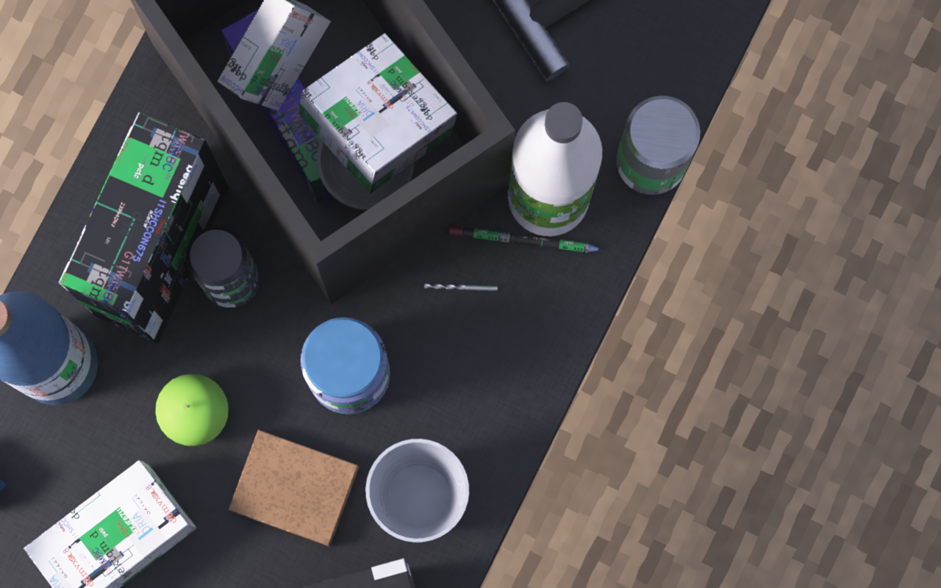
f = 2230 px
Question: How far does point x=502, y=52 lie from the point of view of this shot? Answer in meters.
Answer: 2.09 m.

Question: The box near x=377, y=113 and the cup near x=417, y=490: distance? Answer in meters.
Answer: 0.35 m.

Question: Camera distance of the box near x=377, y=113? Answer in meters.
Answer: 1.91 m.

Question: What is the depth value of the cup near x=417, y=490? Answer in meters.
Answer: 2.03 m.

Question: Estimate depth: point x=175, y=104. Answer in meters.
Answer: 2.09 m.

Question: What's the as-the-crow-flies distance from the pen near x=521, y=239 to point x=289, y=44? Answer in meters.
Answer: 0.29 m.

